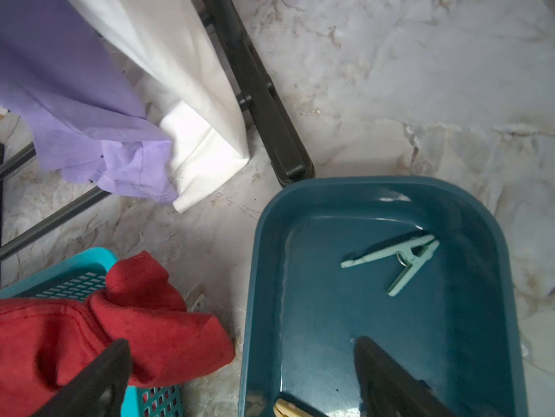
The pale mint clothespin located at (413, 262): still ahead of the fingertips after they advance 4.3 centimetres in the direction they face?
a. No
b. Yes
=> b. Yes
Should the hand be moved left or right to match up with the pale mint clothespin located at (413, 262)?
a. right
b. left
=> a. right
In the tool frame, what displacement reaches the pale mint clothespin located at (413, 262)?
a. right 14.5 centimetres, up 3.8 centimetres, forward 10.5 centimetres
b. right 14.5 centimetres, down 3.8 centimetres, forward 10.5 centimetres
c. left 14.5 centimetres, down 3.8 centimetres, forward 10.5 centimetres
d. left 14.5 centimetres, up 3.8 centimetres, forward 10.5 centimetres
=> b. right 14.5 centimetres, down 3.8 centimetres, forward 10.5 centimetres
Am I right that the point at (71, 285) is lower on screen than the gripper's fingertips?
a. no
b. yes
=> a. no
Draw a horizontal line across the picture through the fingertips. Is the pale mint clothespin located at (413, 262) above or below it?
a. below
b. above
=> b. above
